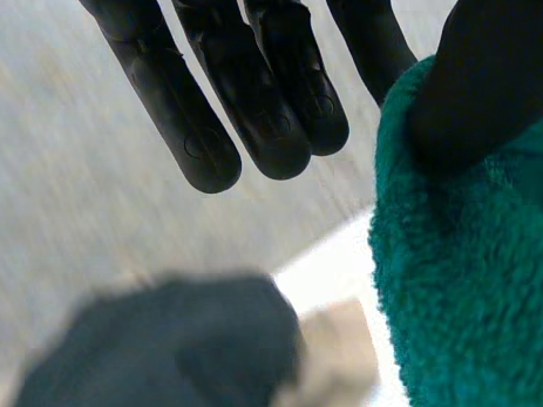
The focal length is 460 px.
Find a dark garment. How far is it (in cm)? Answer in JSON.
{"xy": [168, 372], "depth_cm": 27.8}
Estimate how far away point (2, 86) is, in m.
0.570
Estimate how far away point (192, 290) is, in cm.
45.4
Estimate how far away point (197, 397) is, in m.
0.276
